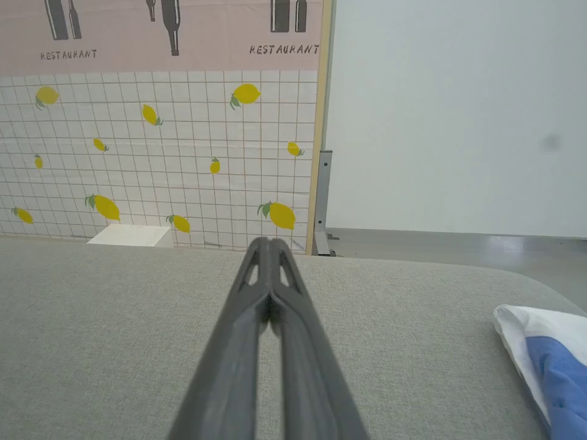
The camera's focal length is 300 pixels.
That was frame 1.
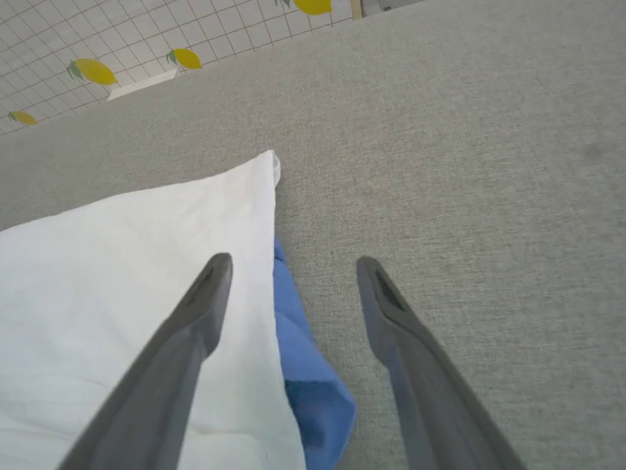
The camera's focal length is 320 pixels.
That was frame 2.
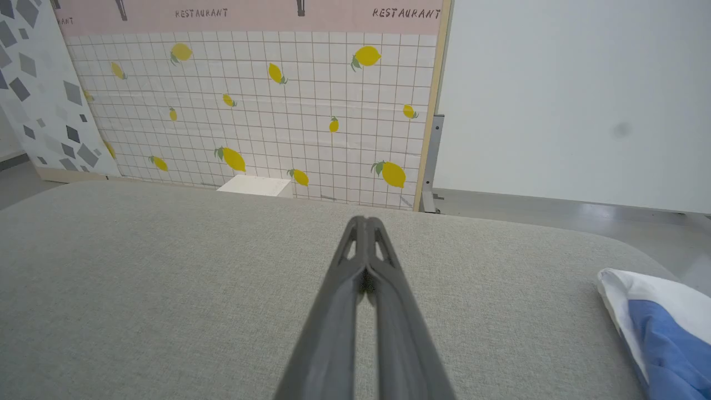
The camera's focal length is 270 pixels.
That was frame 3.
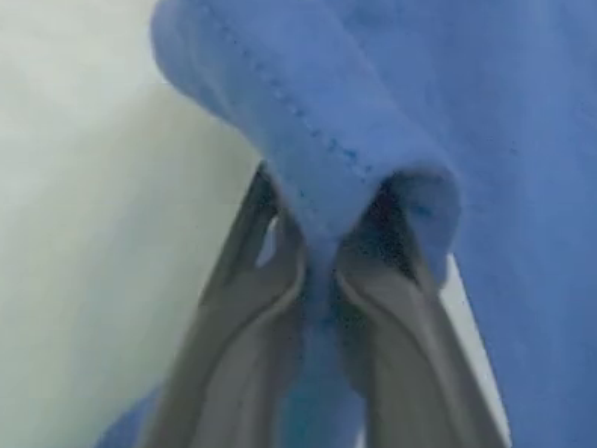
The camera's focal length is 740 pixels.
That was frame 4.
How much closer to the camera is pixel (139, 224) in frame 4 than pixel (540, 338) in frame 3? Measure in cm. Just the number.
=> 9.5
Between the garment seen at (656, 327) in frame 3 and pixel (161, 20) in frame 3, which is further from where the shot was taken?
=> pixel (161, 20) in frame 3
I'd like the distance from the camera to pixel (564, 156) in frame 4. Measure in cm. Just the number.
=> 18.8
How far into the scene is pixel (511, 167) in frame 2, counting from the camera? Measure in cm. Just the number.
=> 17.2
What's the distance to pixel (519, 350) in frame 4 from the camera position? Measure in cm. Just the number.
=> 17.3
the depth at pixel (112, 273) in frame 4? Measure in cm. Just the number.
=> 14.7
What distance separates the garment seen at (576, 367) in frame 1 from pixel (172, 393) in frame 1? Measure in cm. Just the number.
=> 32.0
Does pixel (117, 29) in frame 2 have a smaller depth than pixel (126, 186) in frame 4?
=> No
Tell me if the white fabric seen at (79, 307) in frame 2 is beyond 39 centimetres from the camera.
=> No
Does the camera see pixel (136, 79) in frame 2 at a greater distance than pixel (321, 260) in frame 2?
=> Yes
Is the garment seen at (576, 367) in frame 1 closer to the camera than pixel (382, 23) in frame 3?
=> Yes
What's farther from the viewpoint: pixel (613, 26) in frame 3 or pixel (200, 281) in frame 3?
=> pixel (613, 26) in frame 3
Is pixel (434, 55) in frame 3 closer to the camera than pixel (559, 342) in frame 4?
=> No
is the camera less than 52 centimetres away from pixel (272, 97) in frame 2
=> Yes
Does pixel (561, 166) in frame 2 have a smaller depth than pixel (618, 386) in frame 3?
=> Yes
